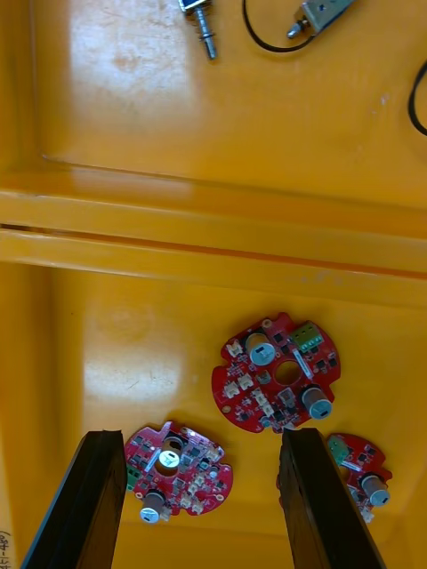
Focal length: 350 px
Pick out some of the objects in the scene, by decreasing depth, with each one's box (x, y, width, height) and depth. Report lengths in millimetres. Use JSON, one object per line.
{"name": "red circuit board", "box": [327, 433, 65, 90], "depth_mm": 276}
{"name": "red circuit board", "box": [125, 421, 108, 100], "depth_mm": 268}
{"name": "red circuit board", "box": [212, 313, 129, 120], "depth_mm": 243}
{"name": "yellow plastic bin", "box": [0, 0, 427, 569], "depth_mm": 153}

